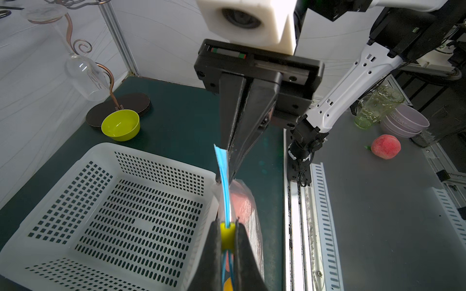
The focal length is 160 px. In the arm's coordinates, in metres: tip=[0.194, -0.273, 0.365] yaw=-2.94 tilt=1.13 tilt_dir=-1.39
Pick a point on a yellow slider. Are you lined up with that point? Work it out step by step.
Yellow slider: at (226, 237)
Spot straight below the gripper: (224, 264)
Gap right in the picture ≈ -0.003 m
Gap up in the picture ≈ -0.003 m
Picture right, in the arm's axes = (cos(yaw), sin(yaw)) = (cos(-2.94), sin(-2.94)) = (-0.980, -0.200)
Picture up, in the arm's axes = (-sin(yaw), cos(yaw)) = (0.200, -0.980)
Move = gap right · picture right + gap up · picture up = -0.003 · (-0.980, -0.200) + (-0.003) · (0.200, -0.980) = (0.002, 0.004) m
Goal = tip + move = (0.194, -0.273) + (0.002, 0.004) = (0.196, -0.269) m
Length of the move = √(0.002² + 0.004²) = 0.004 m
Lined up (within 0.02 m)? 0.004 < 0.02, so yes
